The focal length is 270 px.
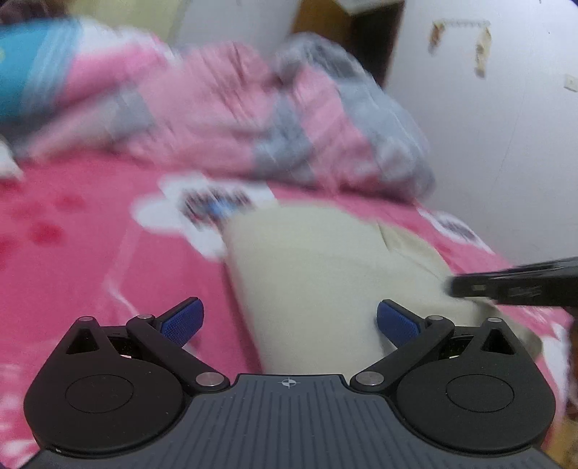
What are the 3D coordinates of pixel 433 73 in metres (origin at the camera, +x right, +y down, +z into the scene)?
(0.938, -1.064, 1.333)

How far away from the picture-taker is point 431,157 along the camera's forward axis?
56.02 inches

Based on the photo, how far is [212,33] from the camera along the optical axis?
179.5cm

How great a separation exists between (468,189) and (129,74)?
5.047ft

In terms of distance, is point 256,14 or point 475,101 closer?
point 475,101

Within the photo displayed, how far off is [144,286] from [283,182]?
14.61 inches

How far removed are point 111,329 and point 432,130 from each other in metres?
1.76

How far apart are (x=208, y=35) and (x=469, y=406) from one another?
2.63 meters

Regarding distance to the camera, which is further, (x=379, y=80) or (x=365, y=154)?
(x=379, y=80)

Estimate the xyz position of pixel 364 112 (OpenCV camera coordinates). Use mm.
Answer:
(198, -328, 643)

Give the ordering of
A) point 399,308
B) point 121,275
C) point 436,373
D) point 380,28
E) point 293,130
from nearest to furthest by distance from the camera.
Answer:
point 436,373 → point 399,308 → point 121,275 → point 293,130 → point 380,28

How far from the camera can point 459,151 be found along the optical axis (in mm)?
1246

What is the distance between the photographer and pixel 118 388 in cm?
4.8

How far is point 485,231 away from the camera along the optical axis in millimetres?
1115

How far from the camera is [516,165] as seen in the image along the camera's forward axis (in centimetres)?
94.2

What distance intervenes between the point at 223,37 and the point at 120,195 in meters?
2.31

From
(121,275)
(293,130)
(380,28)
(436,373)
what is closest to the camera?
(436,373)

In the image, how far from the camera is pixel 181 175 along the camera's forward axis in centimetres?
43.0

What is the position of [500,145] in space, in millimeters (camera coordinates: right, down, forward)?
(1086, -465, 1011)

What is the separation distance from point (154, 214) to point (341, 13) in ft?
9.43

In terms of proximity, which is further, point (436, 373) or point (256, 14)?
point (256, 14)

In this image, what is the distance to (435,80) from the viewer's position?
1.33 meters

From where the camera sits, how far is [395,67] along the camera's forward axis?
5.332ft
